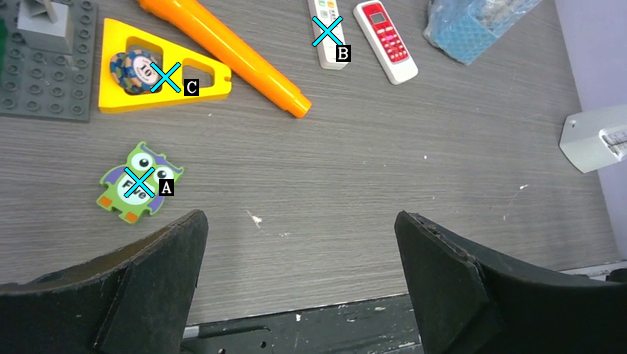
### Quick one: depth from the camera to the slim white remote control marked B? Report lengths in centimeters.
The slim white remote control marked B is at a depth of 42.9 centimetres.

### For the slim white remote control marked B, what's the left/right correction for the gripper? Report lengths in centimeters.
The lateral move that lines the hand up with the slim white remote control marked B is 2.4 centimetres right.

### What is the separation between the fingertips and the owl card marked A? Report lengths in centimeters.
Measured from the fingertips, the owl card marked A is 21.2 centimetres away.

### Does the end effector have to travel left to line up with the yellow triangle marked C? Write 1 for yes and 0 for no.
1

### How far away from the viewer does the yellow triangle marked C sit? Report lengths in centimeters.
The estimated depth of the yellow triangle marked C from the camera is 32.5 centimetres.

